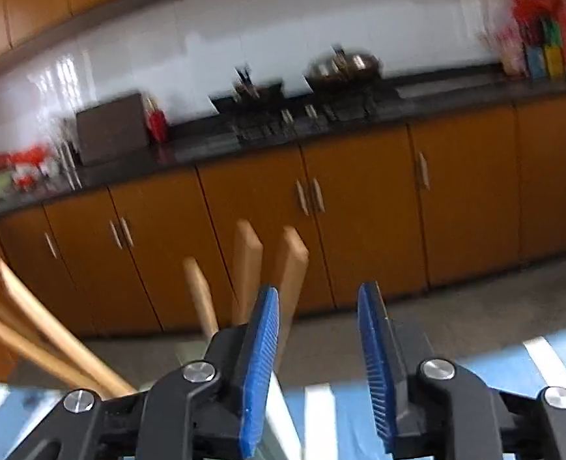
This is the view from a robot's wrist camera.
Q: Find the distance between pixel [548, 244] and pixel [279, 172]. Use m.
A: 1.166 meters
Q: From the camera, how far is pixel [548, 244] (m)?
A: 1.442 meters
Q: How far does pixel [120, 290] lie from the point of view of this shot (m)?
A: 1.675 meters
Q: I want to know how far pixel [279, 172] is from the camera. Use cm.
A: 141.5 centimeters
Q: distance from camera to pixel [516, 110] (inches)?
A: 49.1 inches
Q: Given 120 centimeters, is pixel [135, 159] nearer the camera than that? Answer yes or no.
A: no
